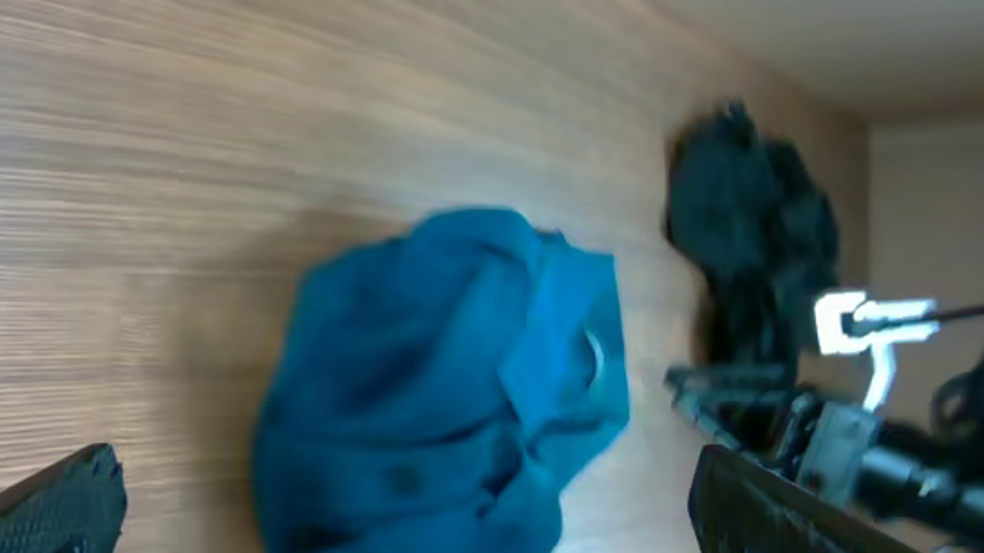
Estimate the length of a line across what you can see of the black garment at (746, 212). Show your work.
Actual size ≈ 25.6 cm
Opposite edges: (714, 115), (797, 362)
Size in pixels = √((797 - 714)² + (362 - 115)²) = 261 px
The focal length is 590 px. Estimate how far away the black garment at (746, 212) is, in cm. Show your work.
Distance = focal length · actual size / size in pixels = 590 · 25.6 / 261 = 57.9 cm
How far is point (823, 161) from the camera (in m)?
0.746
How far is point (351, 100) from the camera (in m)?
0.353
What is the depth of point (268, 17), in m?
0.324
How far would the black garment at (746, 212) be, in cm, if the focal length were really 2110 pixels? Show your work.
Distance = focal length · actual size / size in pixels = 2110 · 25.6 / 261 = 207.0 cm
